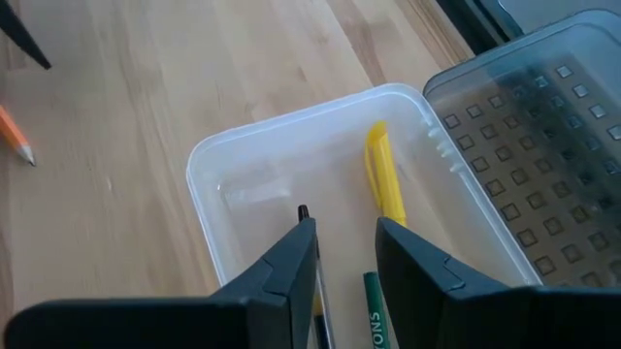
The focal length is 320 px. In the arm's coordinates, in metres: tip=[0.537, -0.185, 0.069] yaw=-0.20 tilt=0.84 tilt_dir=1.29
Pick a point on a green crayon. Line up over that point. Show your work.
Green crayon: at (374, 310)
Spot straight below the gripper: (324, 266)
Error right in the image ≈ 0.025 m
Error up in the image ≈ -0.022 m
Image right, in the arm's axes = (cos(yaw), sin(yaw)) = (cos(-0.20), sin(-0.20)) = (0.980, -0.199)
Image up, in the arm's axes = (-sin(yaw), cos(yaw)) = (0.199, 0.980)
Move = error right * image right + error up * image up = 0.025 * (0.980, -0.199) + (-0.022) * (0.199, 0.980) = (0.020, -0.027) m
Goal = tip + move = (0.537, -0.185) + (0.020, -0.027) = (0.557, -0.212) m
Length of the move = sqrt(0.020^2 + (-0.027)^2) = 0.034 m
Lined up already (within 0.02 m)? 0.034 >= 0.02, so no
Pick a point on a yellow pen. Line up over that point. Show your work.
Yellow pen: at (383, 179)
Spot straight below the gripper: (324, 266)
Error right in the image ≈ 0.035 m
Error up in the image ≈ 0.049 m
Image right, in the arm's axes = (cos(yaw), sin(yaw)) = (cos(-0.20), sin(-0.20)) = (0.980, -0.199)
Image up, in the arm's axes = (-sin(yaw), cos(yaw)) = (0.199, 0.980)
Move = error right * image right + error up * image up = 0.035 * (0.980, -0.199) + 0.049 * (0.199, 0.980) = (0.044, 0.041) m
Goal = tip + move = (0.537, -0.185) + (0.044, 0.041) = (0.581, -0.144) m
Length of the move = sqrt(0.044^2 + 0.041^2) = 0.060 m
Lined up already (within 0.02 m)? 0.060 >= 0.02, so no
